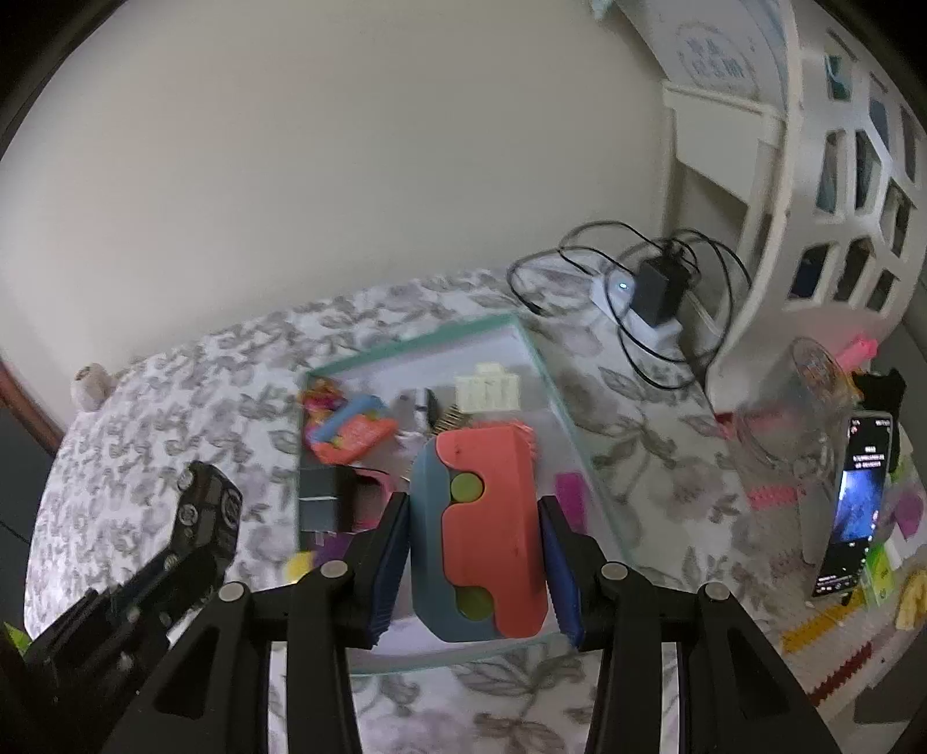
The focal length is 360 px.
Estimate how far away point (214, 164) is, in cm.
32.5
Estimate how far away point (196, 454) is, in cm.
34.9
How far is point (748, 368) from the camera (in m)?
0.268
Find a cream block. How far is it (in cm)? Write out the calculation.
Position in the image: (487, 392)
Endpoints: (455, 390), (520, 386)
Size in the image = √((520 − 455)² + (390 − 386)²) = 65 px
Physical size ≈ 5.2 cm
Distance = focal length × physical size / size in the image = 360 × 5.2 / 65 = 28.8 cm
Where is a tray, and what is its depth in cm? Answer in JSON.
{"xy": [557, 406], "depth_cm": 30.2}
